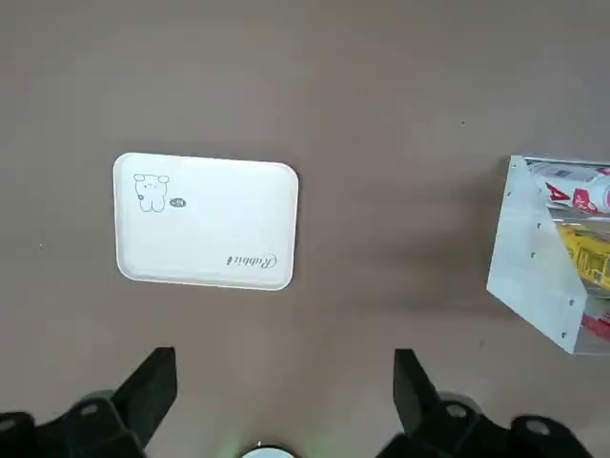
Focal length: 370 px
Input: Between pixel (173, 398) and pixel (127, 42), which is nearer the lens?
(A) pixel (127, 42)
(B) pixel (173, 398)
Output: B
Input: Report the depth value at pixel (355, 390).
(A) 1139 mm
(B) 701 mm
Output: B
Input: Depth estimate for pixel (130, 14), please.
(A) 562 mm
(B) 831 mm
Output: A
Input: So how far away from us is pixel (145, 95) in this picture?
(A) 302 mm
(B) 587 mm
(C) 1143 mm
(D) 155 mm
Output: B
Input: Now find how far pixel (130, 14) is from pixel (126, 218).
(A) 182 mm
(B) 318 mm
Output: B
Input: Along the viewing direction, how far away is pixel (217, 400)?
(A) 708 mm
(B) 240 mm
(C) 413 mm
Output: A
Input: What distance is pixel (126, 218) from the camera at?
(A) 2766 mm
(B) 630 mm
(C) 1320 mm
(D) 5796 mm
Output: B
